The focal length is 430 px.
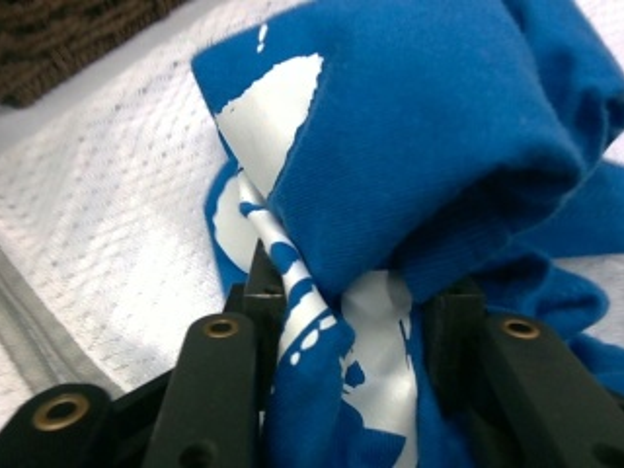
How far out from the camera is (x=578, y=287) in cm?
9.8

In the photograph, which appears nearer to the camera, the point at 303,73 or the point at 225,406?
the point at 225,406

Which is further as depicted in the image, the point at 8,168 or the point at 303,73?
the point at 8,168

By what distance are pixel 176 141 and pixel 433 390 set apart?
5.06 inches

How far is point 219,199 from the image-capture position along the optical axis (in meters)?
0.138

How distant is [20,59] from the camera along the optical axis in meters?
0.165

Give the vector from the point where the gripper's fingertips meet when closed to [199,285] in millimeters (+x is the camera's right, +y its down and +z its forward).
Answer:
(-42, 9, 16)

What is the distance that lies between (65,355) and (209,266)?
47 millimetres

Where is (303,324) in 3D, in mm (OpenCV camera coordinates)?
(-2, 16, 75)

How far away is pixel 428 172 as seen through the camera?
6.1 cm

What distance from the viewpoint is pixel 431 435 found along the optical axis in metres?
0.077

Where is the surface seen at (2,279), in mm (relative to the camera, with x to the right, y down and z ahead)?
(-98, 14, 132)

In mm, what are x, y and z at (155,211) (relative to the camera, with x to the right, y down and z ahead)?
(-54, -8, 145)

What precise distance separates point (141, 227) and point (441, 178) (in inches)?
4.40

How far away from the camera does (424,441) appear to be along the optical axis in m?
0.077

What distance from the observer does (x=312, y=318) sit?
7.5cm

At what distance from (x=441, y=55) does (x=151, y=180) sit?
119 mm

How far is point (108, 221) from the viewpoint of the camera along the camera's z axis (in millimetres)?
143

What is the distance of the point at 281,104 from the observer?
0.270 feet

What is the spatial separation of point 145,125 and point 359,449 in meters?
0.141

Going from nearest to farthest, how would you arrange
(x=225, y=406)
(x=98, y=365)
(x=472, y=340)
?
(x=225, y=406) → (x=472, y=340) → (x=98, y=365)

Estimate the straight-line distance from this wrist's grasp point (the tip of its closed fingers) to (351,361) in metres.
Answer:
0.034

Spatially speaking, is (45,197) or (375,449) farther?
(45,197)

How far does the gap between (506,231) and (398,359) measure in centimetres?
3.2

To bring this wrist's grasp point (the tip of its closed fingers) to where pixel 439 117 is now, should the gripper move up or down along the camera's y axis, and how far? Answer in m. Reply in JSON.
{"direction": "up", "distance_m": 0.023}

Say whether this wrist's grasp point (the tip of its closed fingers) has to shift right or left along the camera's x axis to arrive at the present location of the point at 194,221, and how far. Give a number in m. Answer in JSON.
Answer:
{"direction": "left", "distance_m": 0.047}

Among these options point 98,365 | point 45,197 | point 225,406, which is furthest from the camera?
point 45,197
